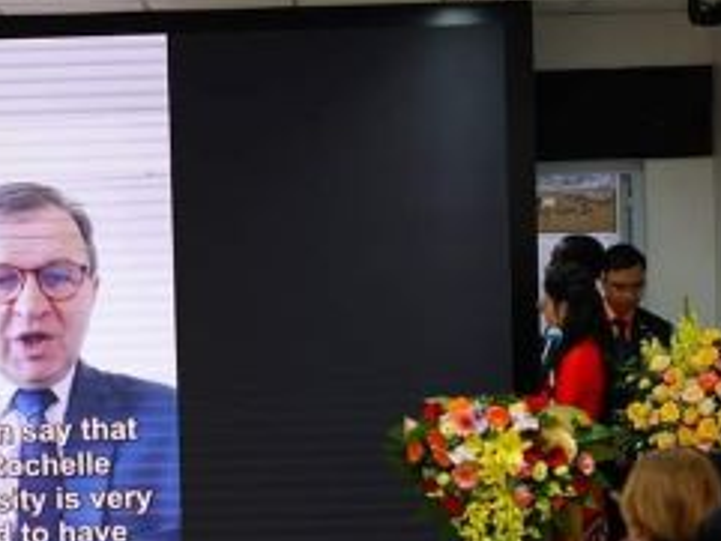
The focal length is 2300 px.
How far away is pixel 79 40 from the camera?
10.2m

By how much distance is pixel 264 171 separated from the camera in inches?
398

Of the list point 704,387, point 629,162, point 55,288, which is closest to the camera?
point 704,387

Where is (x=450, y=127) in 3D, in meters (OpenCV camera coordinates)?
(0.39, -0.63, 10.16)

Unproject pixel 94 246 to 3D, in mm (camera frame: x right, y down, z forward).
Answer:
(-1168, -106, 10050)

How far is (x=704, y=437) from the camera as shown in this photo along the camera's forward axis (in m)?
8.51

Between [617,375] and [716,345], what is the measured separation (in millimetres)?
597

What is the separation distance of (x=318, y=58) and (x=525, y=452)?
127 inches

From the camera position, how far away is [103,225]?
10.1 meters

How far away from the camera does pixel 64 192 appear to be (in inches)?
396

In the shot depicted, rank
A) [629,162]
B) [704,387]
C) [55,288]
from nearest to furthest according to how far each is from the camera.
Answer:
[704,387]
[55,288]
[629,162]

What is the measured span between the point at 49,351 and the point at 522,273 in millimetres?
2100

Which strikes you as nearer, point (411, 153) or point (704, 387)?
point (704, 387)

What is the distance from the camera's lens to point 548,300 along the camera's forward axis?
9420 millimetres

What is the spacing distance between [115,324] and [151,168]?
70 centimetres

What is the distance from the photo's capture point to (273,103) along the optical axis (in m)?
10.2

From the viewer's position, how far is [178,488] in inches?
397

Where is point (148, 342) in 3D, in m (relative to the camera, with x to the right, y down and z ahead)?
(-0.93, 0.31, 10.06)

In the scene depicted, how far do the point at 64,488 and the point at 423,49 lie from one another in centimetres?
250

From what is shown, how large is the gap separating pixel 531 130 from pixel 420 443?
2.93 m

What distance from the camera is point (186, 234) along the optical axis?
10.1m

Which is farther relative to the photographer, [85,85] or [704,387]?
[85,85]

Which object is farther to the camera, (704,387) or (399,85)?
(399,85)
